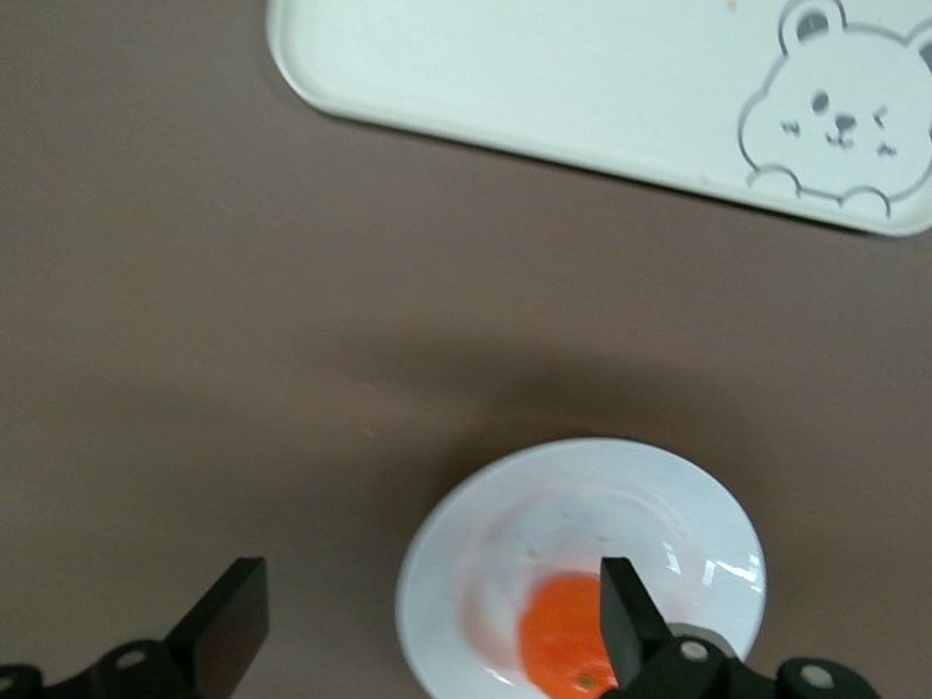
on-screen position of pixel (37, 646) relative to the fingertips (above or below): below
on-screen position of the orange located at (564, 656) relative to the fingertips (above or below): below
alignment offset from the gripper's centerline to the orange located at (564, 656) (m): 0.064 right, 0.126 down
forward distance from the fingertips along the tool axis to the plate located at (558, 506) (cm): 16.6
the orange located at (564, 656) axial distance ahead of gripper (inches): 5.9
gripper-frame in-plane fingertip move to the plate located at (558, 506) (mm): 62 right, 41 down
